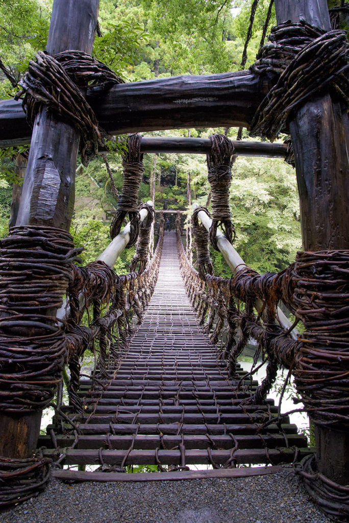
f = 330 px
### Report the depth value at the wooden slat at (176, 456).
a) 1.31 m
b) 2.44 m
b

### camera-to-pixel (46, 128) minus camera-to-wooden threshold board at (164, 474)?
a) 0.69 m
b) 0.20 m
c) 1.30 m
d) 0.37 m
d

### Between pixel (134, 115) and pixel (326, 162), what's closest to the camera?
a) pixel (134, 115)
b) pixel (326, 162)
b

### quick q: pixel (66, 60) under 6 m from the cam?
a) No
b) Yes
b

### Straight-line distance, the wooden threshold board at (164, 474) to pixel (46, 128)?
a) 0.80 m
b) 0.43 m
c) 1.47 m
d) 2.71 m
d

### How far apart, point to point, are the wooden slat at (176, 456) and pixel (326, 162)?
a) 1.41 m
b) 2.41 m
b

